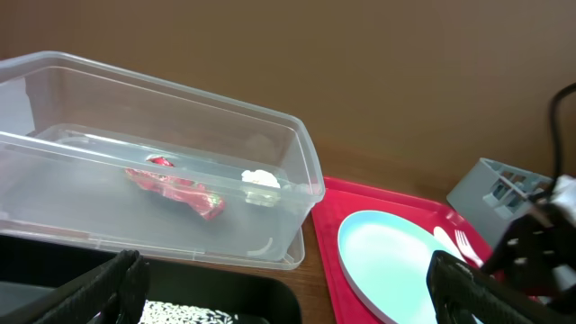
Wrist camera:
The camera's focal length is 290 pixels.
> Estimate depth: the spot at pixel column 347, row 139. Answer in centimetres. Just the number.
64.9
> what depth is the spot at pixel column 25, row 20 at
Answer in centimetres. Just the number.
48.1
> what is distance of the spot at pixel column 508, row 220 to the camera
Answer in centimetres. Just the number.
46.2
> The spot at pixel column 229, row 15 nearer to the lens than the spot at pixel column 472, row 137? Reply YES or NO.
YES
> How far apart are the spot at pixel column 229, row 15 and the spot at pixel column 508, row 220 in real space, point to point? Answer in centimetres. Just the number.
57.1
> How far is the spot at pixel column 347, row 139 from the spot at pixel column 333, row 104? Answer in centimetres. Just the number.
8.9
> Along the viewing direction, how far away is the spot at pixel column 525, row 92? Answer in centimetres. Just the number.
62.8
